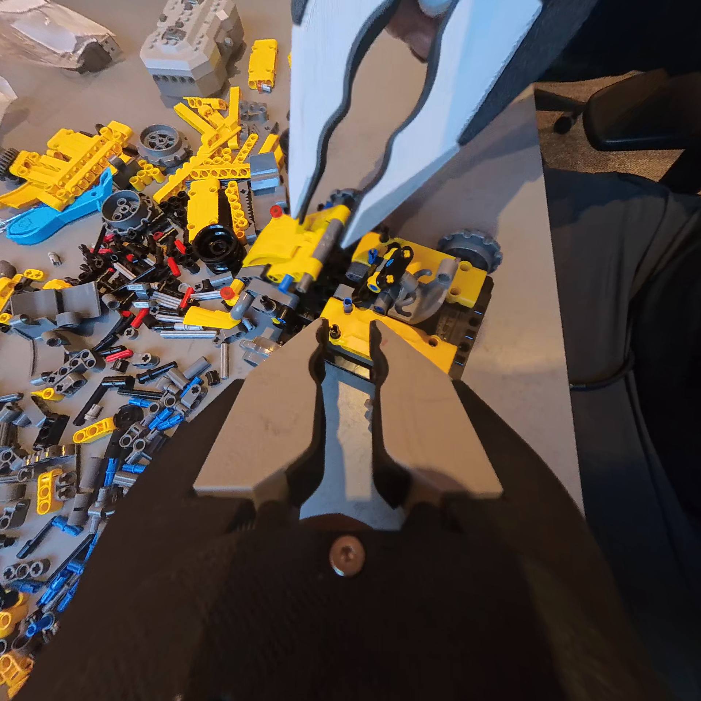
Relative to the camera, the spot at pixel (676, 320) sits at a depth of 23.3 cm.
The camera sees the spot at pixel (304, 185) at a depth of 12.6 cm.
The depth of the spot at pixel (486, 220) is 21.7 cm.
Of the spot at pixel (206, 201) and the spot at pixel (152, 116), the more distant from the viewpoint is the spot at pixel (152, 116).
